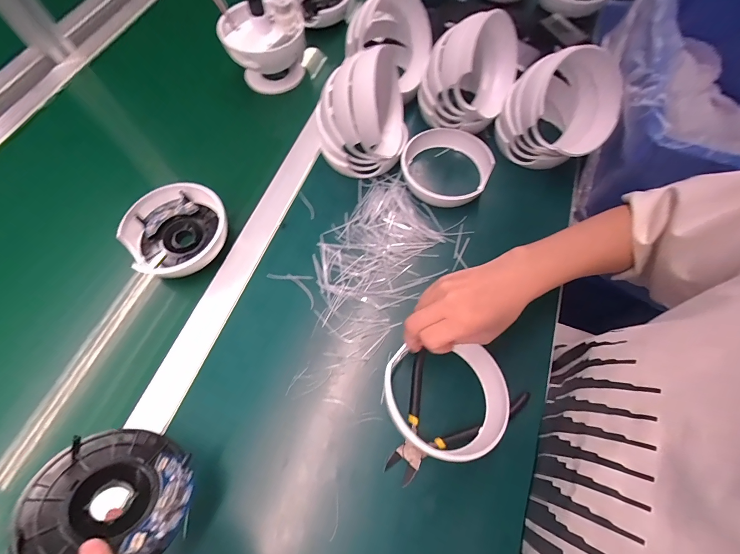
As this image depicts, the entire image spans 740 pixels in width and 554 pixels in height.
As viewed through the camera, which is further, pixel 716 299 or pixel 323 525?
pixel 323 525

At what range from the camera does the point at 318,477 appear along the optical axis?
314 mm

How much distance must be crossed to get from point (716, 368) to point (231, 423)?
37.0 centimetres

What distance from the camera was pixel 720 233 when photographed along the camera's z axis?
256mm

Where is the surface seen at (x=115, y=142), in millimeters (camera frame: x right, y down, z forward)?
(-540, -287, 721)

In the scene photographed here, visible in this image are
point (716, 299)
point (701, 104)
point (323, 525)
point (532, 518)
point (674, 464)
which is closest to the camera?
point (674, 464)

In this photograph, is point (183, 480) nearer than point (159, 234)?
Yes

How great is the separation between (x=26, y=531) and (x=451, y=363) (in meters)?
0.341

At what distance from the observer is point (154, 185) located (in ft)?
2.652

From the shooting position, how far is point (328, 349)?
36.2cm

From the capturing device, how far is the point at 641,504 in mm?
192

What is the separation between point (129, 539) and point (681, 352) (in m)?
0.383

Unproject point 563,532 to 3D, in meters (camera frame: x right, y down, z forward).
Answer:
(0.126, 0.167, 0.221)

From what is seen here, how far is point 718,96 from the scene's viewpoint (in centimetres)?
60.8

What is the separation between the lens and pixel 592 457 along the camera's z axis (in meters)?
0.227

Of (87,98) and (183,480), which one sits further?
(87,98)

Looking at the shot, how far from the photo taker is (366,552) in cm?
28.8

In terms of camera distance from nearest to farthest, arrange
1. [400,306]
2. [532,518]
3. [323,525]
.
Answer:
[532,518] < [323,525] < [400,306]

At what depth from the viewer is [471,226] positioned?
1.401ft

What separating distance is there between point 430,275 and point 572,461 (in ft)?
0.724

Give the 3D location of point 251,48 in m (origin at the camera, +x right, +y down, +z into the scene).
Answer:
(-0.171, -0.331, 0.490)

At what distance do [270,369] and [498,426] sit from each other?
22.7 centimetres

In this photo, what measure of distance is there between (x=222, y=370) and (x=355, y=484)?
0.166 m
